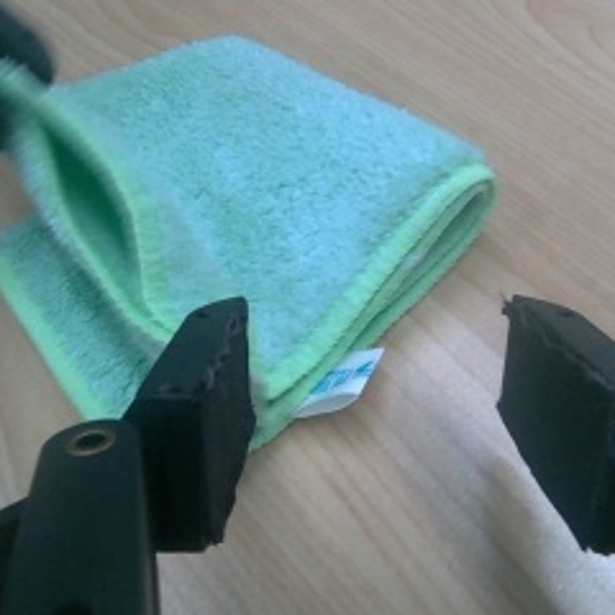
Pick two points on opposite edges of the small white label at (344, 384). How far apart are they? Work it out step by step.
Real span ~ 2.4 cm
Edge pixels: (313, 416), (381, 349)
Span in pixels = sqrt((381 - 313)**2 + (416 - 349)**2) = 95 px
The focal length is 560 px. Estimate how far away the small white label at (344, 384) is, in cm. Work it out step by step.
Depth = focal length * real span / span in pixels = 560 * 2.4 / 95 = 14.1 cm
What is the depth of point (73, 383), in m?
0.17
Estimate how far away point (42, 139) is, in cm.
14.3
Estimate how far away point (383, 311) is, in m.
0.15
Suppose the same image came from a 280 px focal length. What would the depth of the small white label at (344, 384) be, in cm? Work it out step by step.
Depth = focal length * real span / span in pixels = 280 * 2.4 / 95 = 7.1 cm
